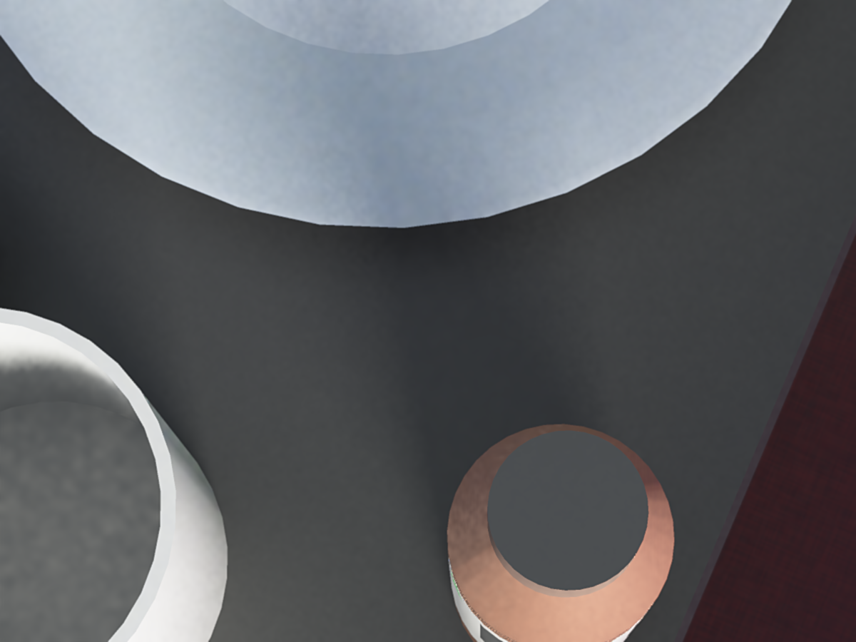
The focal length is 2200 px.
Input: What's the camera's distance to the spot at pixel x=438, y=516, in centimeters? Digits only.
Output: 53.5
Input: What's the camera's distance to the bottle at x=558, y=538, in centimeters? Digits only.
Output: 40.8
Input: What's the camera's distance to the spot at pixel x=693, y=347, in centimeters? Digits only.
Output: 54.3
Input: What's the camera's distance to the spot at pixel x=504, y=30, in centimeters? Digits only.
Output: 55.8
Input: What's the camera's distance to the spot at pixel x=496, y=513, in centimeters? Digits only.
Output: 40.9
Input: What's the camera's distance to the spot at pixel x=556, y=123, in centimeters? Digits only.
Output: 54.1
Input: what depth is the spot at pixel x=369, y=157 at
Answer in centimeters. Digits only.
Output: 54.1
